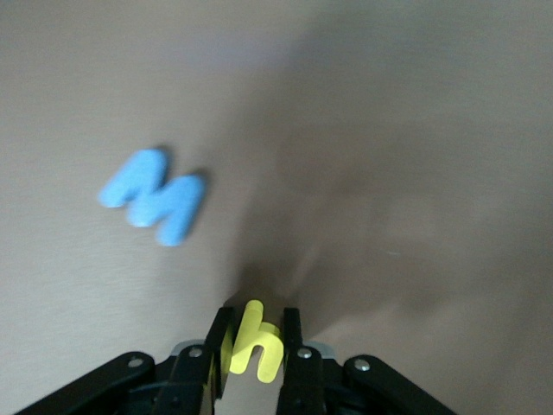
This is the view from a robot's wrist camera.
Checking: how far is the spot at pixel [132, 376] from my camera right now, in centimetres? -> Roughly 10.3 centimetres.
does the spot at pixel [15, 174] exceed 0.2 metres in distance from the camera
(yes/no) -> No.
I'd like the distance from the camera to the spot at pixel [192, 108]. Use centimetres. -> Approximately 14.1 centimetres.
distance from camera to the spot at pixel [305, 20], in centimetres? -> Estimated at 13.3 centimetres.
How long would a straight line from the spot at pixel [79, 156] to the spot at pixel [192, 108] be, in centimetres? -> 5.5 centimetres or so.
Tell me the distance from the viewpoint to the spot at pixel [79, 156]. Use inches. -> Roughly 5.7 inches from the viewpoint.
